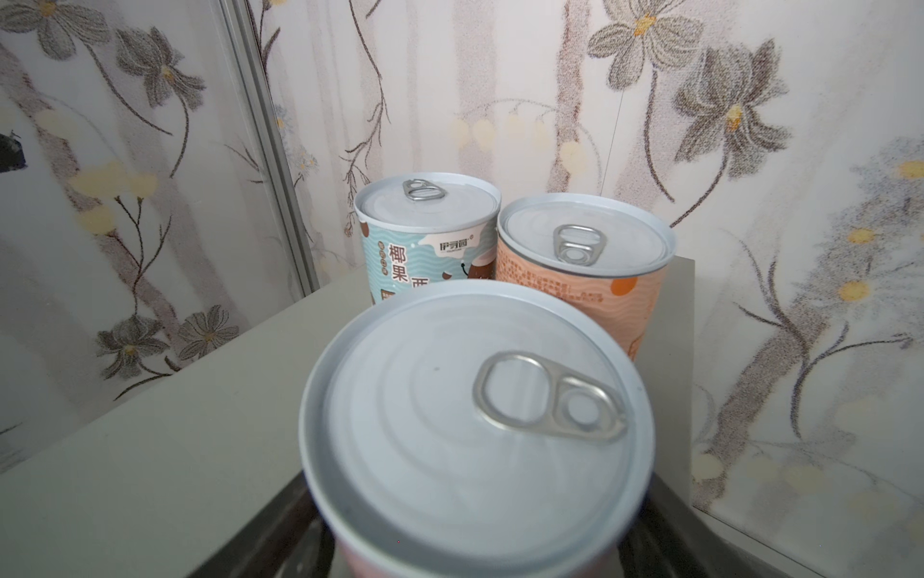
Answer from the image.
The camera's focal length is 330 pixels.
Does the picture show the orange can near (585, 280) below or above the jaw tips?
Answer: above
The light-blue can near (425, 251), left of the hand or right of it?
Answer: left
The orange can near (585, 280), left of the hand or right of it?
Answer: right
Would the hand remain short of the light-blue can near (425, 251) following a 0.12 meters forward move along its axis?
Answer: no
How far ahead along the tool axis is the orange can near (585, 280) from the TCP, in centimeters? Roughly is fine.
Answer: about 4 centimeters
